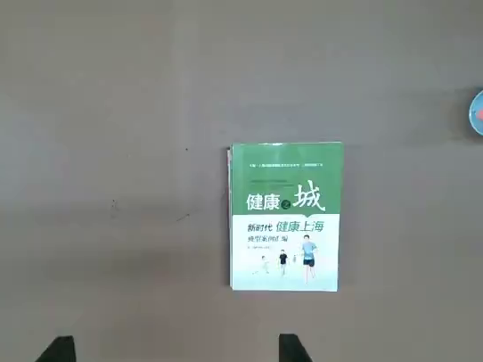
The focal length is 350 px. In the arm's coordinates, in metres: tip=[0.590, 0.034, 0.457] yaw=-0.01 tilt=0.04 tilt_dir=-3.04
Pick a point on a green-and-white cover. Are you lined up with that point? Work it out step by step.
Green-and-white cover: pixel (285, 193)
Where the gripper would land: (206, 215)
Offset right in the image ≈ 0.127 m
Offset up in the image ≈ 0.039 m
Image right, in the arm's axes = (cos(yaw), sin(yaw)) = (cos(-0.01), sin(-0.01)) = (1.000, -0.010)
Image up, in the arm's axes = (-sin(yaw), cos(yaw)) = (0.010, 1.000)
Move = offset right * image right + offset up * image up = 0.127 * (1.000, -0.010) + 0.039 * (0.010, 1.000) = (0.127, 0.038) m
Target = tip + move = (0.590, 0.034) + (0.127, 0.038) = (0.717, 0.072) m
Length of the move = sqrt(0.127^2 + 0.038^2) = 0.133 m
Lined up (within 0.02 m)? 0.133 >= 0.02, so no
